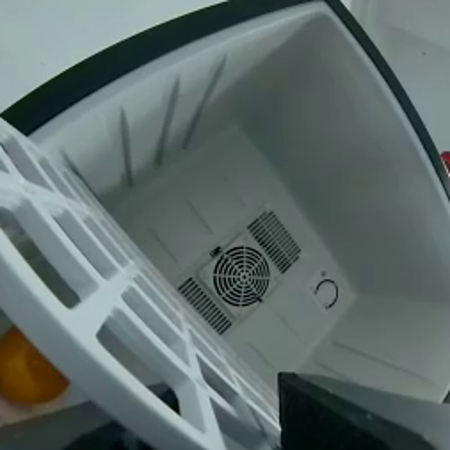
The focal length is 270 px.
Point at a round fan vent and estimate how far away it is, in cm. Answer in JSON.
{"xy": [241, 278], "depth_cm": 35.0}
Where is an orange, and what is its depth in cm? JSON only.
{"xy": [27, 377], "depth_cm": 15.2}
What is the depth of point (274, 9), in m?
0.156
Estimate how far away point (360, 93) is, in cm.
20.9
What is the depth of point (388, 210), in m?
0.272
